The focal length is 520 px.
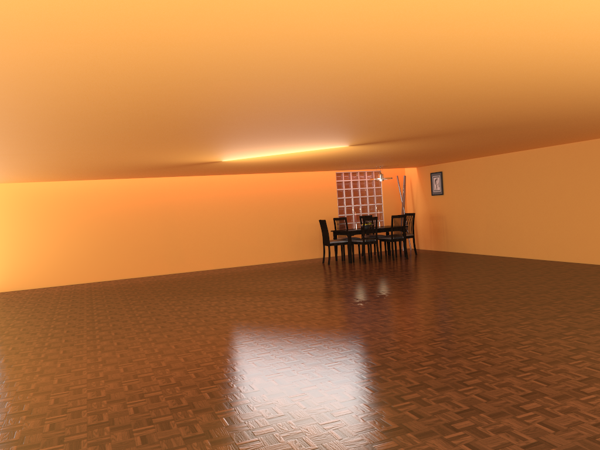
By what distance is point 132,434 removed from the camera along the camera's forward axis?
101 inches

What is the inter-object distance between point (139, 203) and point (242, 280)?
266cm

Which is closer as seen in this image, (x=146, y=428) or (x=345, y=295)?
(x=146, y=428)

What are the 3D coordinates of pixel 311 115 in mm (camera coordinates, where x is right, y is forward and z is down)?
(82, 3726, -788)

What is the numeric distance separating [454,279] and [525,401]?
415 centimetres

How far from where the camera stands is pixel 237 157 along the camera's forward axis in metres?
6.35

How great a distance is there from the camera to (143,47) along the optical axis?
1996mm

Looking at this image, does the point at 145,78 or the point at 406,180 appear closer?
the point at 145,78

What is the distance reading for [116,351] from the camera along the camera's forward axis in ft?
13.7

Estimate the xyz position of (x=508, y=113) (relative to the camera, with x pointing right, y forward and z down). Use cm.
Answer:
(170, 425, -91)

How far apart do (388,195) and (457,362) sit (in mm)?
7945

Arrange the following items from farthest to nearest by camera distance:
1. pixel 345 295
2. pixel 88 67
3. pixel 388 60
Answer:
1. pixel 345 295
2. pixel 388 60
3. pixel 88 67

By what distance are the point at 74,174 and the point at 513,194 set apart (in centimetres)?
675

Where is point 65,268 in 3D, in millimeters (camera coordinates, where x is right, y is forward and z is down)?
(-3931, 8704, 721)

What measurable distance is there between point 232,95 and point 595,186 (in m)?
6.07

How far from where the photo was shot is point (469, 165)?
30.7 feet

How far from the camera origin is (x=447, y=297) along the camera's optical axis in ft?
18.1

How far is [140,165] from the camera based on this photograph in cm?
658

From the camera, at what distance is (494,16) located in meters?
1.90

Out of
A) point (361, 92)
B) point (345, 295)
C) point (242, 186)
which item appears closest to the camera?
point (361, 92)

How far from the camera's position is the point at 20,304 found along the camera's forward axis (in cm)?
691

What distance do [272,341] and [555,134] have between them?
14.0 ft

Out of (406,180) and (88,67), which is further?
(406,180)
